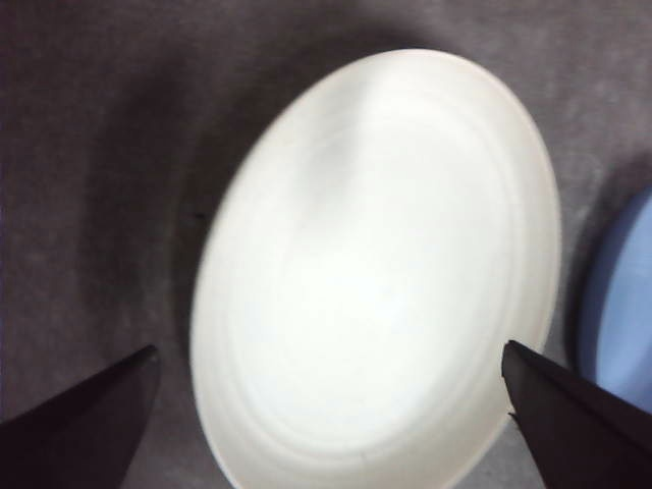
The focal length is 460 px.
What is the depth value of the white plate at (377, 276) (centimetres)?
Answer: 21.8 centimeters
What's the depth to the point at (393, 357) (centimetres)?
Answer: 23.3 centimeters
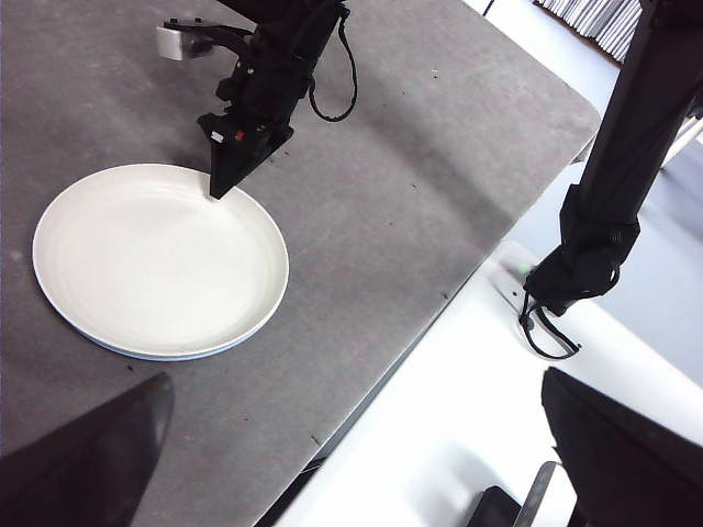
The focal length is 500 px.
What is the depth value of the black arm post at (616, 166) (centimetres)?
Answer: 47.5 centimeters
What's the depth to the white plate at (155, 257) (centimetres)?
Answer: 45.7 centimeters
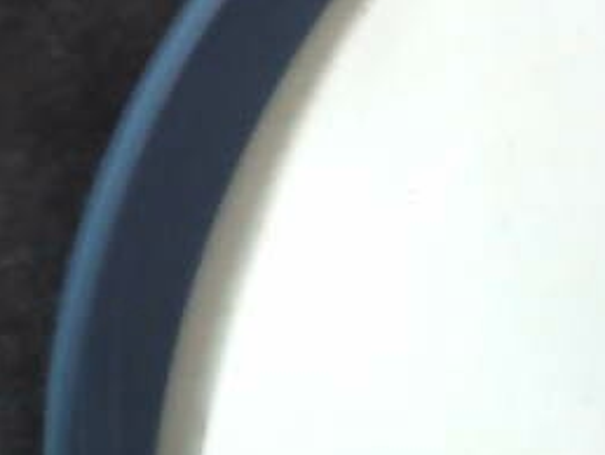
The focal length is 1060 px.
What is the depth value of the white plate at (570, 306) (centimetres)?
Answer: 17.2 centimeters
What's the depth to the point at (573, 179) (centimetres)?
Answer: 16.3 centimeters
